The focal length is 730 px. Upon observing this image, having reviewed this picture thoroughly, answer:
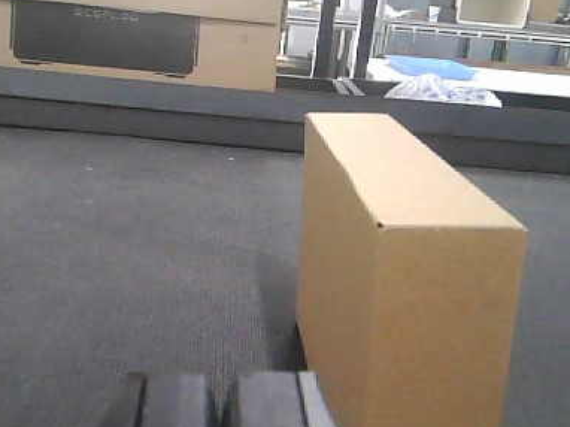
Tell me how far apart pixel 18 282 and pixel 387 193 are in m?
0.325

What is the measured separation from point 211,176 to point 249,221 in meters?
0.145

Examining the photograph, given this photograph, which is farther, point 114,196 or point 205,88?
point 205,88

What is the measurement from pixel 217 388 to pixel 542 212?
556 millimetres

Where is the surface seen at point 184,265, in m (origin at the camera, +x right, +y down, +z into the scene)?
(-0.082, 0.042, 0.595)

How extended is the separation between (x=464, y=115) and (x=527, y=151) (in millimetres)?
102

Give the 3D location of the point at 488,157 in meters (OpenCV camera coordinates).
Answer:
(0.276, -0.076, 1.048)

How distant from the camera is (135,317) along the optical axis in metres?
0.499

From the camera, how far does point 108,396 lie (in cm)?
40.6

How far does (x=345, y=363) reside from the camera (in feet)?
1.116

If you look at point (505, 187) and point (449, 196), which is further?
point (505, 187)

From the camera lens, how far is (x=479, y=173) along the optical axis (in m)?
1.013

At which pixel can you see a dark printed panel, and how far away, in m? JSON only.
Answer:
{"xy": [103, 12], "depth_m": 0.963}

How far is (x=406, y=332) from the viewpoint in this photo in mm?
292

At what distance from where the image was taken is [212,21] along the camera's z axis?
98.2 centimetres

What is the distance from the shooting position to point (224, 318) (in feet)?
1.682

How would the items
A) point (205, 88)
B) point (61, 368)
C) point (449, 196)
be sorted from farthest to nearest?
point (205, 88)
point (61, 368)
point (449, 196)

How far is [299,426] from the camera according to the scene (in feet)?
0.320
